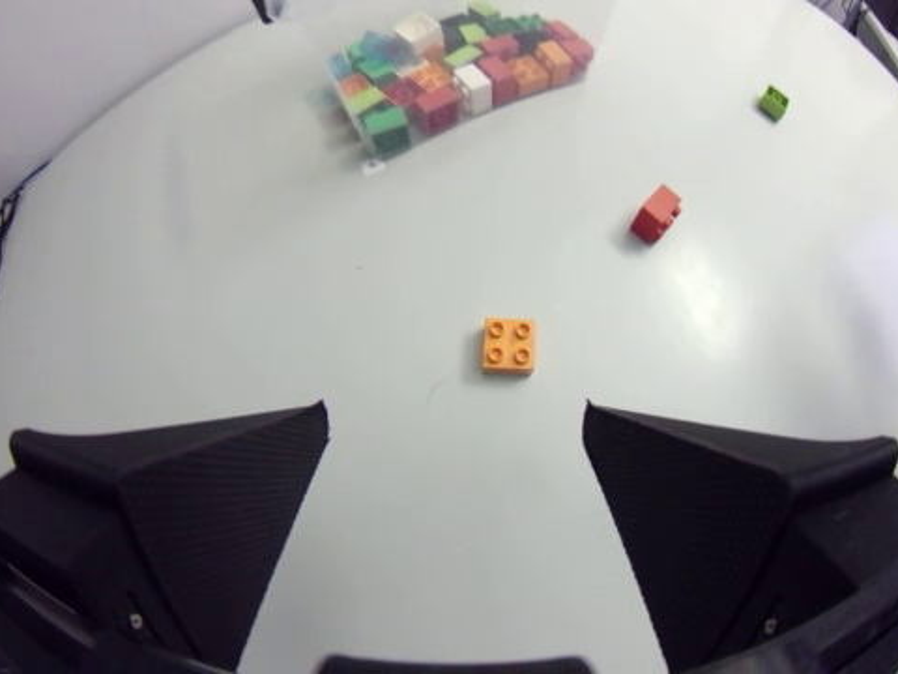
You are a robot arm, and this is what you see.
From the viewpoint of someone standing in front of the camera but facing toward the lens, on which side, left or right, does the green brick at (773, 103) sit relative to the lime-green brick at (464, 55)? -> Left.
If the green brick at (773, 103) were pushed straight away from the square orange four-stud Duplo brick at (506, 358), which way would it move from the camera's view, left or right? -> Right.
